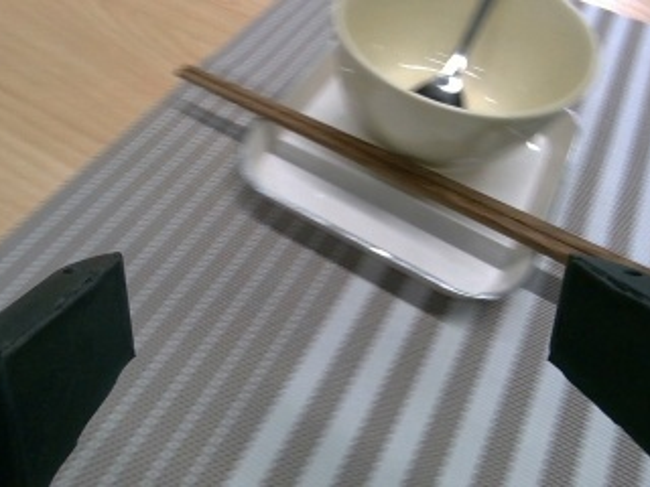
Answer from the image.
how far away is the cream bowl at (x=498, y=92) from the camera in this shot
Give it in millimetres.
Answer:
I'd say 253 millimetres.
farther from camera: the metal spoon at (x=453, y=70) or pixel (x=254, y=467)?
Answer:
That's the metal spoon at (x=453, y=70).
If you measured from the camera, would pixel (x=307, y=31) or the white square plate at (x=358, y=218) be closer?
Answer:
the white square plate at (x=358, y=218)
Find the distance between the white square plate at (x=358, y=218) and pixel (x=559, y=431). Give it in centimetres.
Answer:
Estimated: 12.6 centimetres.
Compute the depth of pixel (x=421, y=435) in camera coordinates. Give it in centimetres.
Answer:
Roughly 17.8 centimetres.
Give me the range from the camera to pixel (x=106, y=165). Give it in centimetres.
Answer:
23.0 centimetres or so.
